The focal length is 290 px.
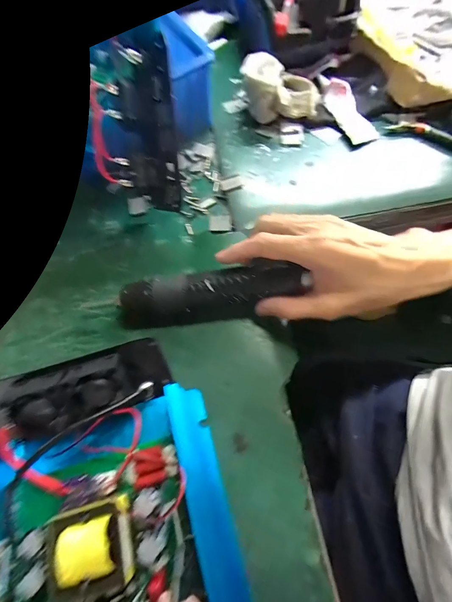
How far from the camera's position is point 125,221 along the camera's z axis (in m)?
0.324

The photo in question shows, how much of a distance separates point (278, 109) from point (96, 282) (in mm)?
292

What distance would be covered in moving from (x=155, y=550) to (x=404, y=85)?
0.505 metres

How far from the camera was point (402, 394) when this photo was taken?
385mm

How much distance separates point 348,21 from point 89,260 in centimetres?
39.9

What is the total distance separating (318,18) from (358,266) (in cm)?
32.3

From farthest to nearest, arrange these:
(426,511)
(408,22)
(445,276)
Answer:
(408,22) > (426,511) > (445,276)

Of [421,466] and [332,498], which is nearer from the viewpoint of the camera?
[421,466]

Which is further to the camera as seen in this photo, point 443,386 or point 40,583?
point 443,386

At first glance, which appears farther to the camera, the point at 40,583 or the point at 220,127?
the point at 220,127

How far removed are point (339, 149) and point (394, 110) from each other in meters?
0.087

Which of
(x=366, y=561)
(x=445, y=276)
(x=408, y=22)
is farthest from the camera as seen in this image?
(x=408, y=22)

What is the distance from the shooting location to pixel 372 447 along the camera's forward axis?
373mm

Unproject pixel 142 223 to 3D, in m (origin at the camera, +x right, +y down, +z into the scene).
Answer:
(-0.093, -0.086, 0.323)

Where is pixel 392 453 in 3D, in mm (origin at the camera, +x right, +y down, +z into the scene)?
(211, 194, 370)

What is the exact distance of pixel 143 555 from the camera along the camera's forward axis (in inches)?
6.92

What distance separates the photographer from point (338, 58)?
0.385 m

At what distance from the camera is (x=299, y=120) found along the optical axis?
36.3cm

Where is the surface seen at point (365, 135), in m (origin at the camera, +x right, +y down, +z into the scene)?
(0.174, -0.207, 0.364)

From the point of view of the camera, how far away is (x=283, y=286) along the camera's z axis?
0.824 ft

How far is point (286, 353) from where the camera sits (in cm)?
27.4

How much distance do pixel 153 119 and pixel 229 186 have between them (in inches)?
4.02

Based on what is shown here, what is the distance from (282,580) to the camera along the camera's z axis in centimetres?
20.7
